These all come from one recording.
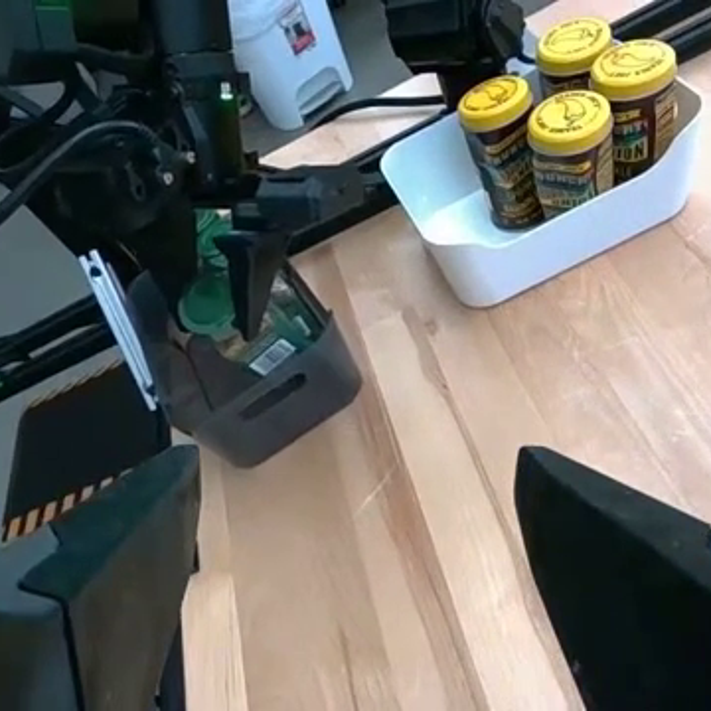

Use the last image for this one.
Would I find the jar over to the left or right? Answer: Right
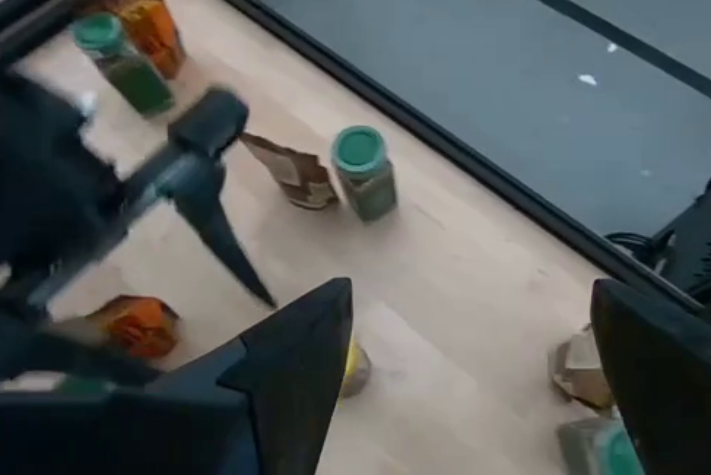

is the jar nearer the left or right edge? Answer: Left
